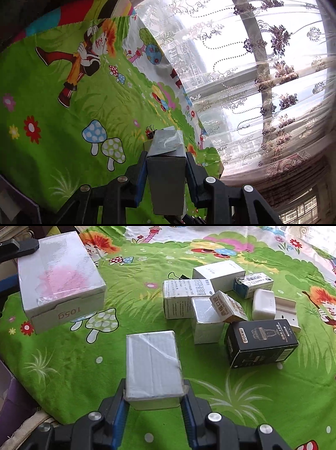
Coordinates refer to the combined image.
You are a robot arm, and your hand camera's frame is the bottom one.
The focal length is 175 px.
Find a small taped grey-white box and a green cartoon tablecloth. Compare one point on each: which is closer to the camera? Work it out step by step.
Small taped grey-white box: at (152, 366), depth ≈ 10.4 cm
Green cartoon tablecloth: at (252, 403), depth ≈ 16.0 cm
Depths: 10.4 < 16.0
Closer: small taped grey-white box
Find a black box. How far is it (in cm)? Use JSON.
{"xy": [261, 343], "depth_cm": 15.8}
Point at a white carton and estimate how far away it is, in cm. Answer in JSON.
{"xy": [180, 299], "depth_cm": 21.5}
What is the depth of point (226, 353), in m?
0.20
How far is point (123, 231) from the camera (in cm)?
45.9
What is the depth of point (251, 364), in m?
0.18
